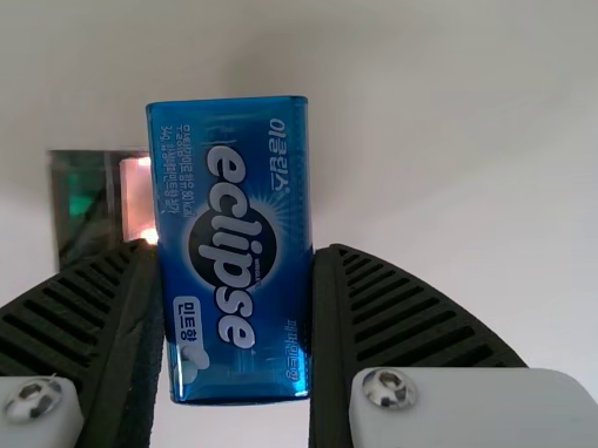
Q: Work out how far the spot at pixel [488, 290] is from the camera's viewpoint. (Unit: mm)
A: 171
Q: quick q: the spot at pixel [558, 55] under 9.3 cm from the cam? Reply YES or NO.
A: NO
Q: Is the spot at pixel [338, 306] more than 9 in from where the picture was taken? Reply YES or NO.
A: NO
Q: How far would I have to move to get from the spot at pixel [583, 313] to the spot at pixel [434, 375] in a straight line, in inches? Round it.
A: 6
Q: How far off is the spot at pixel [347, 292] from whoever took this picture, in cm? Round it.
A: 10
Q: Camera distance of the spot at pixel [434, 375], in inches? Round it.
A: 3
